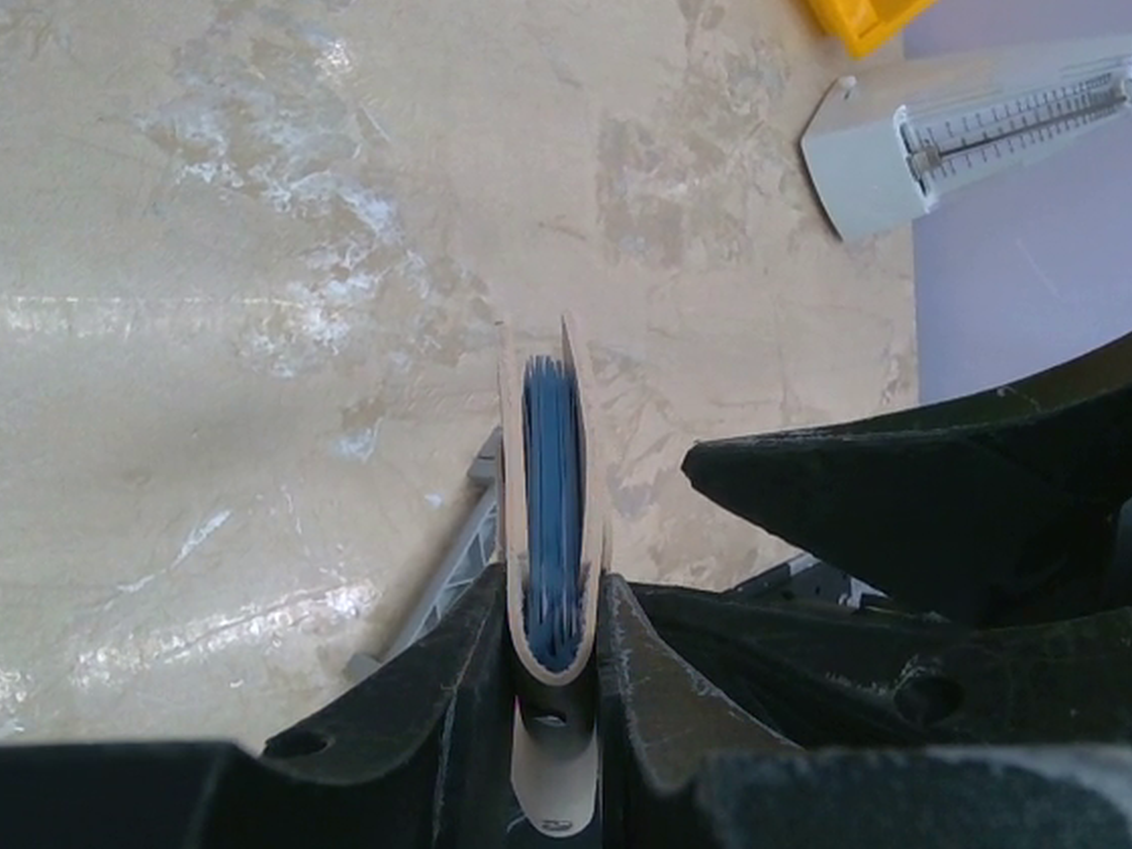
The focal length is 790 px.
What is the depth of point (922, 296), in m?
0.72
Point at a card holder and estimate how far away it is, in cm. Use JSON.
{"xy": [548, 467], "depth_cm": 13.2}
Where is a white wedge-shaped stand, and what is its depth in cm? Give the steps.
Position in the image: (971, 152)
Endpoints: (958, 53), (998, 172)
Apparent span = √((998 − 958)² + (172 − 53)²) = 126 px
Real span ≈ 8.9 cm
Depth = focal length × real span / apparent span = 790 × 8.9 / 126 = 55.8 cm
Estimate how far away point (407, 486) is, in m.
0.36
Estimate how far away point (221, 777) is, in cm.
3.3
